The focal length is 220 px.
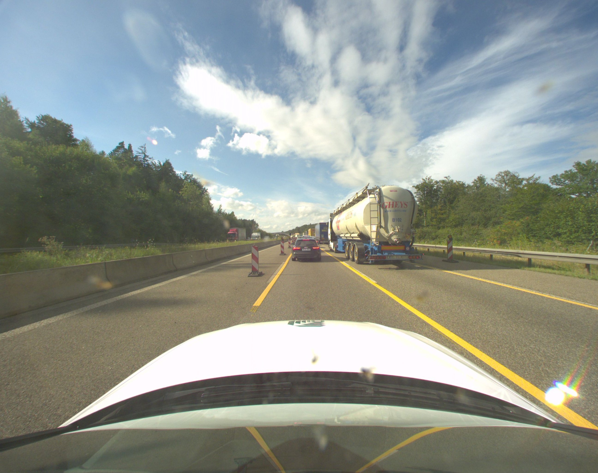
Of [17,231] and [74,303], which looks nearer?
[74,303]

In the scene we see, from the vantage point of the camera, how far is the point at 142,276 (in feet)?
27.4

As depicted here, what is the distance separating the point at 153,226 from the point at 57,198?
15956 mm

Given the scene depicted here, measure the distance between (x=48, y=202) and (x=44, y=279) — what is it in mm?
29040

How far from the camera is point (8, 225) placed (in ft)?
69.5

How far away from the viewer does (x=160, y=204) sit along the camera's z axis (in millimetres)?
45296

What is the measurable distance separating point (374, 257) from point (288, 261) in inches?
227

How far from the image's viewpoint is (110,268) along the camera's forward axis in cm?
716

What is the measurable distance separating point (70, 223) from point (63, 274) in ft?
103

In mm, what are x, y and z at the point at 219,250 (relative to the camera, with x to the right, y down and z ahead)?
(-6119, 1123, 16433)

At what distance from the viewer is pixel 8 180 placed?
20.7 m

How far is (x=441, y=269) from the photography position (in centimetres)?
960

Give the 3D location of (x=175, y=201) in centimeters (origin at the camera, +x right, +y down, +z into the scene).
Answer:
(-3094, -816, 5434)

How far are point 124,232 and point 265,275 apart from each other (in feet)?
120

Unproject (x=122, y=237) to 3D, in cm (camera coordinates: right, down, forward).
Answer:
(-2709, 40, 3358)

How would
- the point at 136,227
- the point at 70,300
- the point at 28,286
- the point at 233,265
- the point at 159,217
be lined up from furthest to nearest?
the point at 159,217 → the point at 136,227 → the point at 233,265 → the point at 70,300 → the point at 28,286

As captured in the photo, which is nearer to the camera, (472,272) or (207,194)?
(472,272)

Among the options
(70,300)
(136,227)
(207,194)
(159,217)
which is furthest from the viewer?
(207,194)

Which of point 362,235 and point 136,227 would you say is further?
point 136,227

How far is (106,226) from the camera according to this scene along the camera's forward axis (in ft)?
106

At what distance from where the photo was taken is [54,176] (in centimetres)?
2588

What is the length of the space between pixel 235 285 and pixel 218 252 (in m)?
9.91

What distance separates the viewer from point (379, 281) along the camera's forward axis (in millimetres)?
7477
